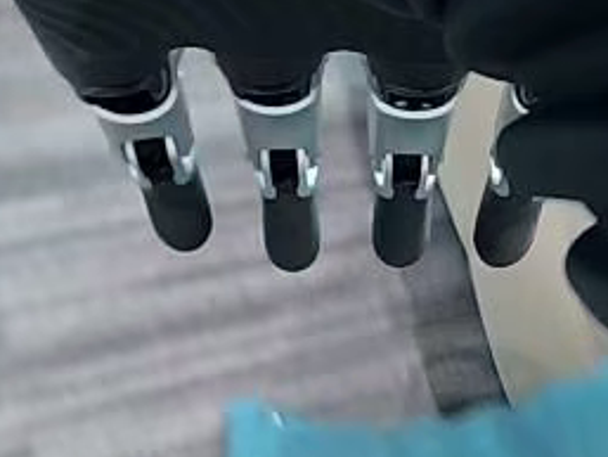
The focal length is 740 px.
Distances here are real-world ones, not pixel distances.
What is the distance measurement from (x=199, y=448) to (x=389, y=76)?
20.58 inches

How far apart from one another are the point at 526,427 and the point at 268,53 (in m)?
0.301

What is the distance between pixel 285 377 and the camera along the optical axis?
648mm

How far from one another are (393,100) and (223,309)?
0.527 metres

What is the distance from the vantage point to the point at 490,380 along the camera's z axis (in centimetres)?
66.1

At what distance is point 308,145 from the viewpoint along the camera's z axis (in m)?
0.175

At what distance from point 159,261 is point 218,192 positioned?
87mm

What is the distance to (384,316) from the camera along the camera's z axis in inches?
26.80

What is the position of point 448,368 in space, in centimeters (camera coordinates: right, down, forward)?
(13.3, 12.7, 66.3)

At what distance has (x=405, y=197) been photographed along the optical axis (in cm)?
18.5

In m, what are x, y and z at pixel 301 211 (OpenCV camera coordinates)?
(0.000, -0.004, 0.192)

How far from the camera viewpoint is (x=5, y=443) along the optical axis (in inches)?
23.85

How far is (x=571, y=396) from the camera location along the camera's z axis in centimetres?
35.6

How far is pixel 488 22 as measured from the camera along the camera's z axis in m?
0.069

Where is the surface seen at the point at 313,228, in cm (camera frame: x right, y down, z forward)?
(0.3, 0.0, 19.7)

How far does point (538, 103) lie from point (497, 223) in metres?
0.100

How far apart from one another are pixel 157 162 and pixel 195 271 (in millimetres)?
523

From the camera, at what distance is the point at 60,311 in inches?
25.96
